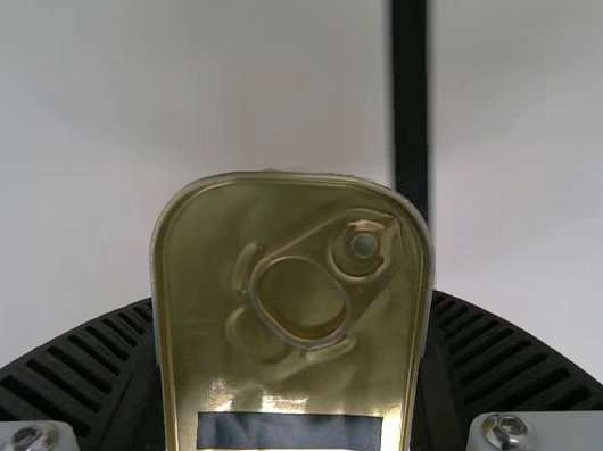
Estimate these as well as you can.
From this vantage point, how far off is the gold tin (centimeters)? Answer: Approximately 8.7 cm
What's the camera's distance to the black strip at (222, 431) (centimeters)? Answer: Approximately 9.3 cm
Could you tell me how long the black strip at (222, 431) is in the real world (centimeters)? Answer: Approximately 3.8 cm
